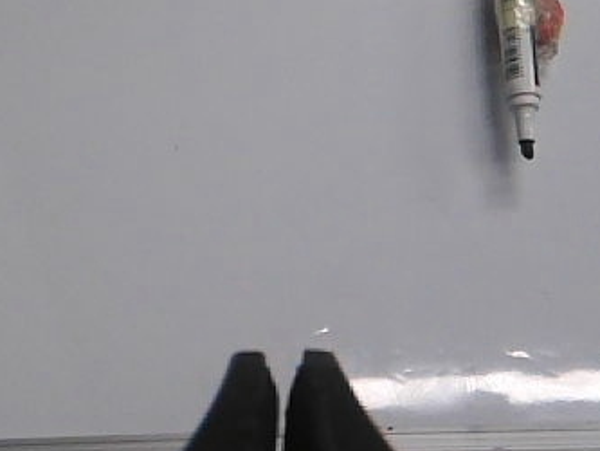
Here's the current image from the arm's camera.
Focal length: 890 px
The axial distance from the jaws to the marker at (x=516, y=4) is 10.8 in.
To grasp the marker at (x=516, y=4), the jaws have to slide right.
